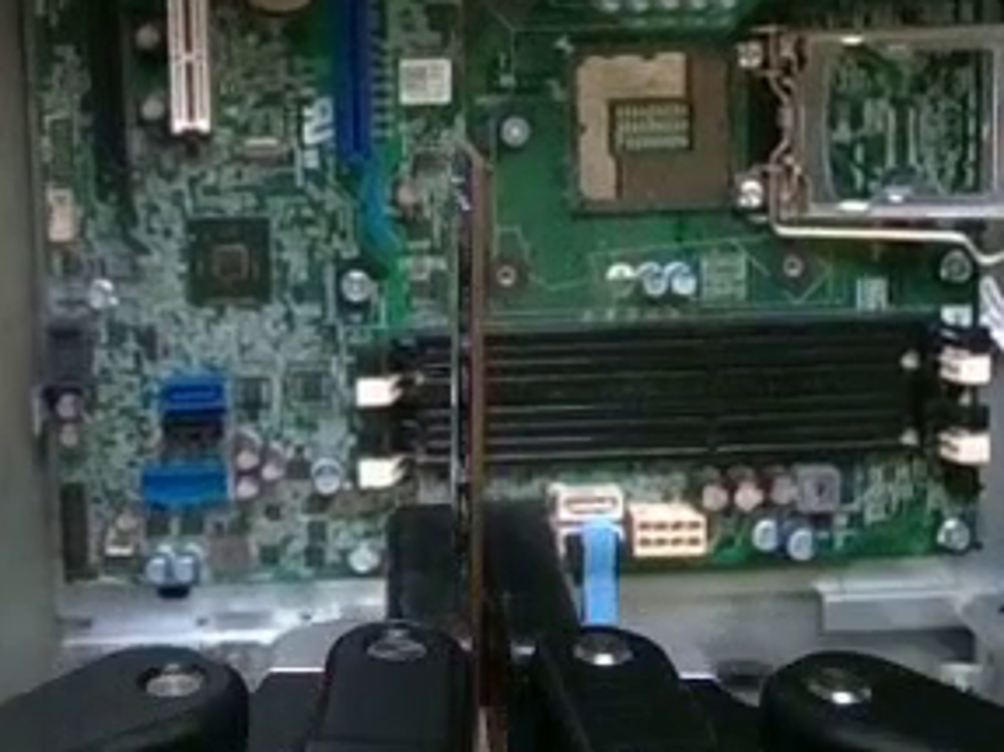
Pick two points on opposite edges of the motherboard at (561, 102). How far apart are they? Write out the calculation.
Actual size ≈ 24.4 cm
Opposite edges: (35, 123), (993, 86)
Size in the image = √((993 - 35)² + (123 - 86)²) = 959 px
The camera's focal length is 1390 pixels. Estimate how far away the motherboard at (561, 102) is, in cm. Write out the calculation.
Depth = focal length · actual size / size in the image = 1390 · 24.4 / 959 = 35.4 cm
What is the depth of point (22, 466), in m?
0.335
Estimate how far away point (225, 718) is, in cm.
10.7
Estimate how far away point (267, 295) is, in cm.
36.0
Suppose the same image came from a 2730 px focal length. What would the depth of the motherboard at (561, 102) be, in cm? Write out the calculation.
Depth = focal length · actual size / size in the image = 2730 · 24.4 / 959 = 69.5 cm
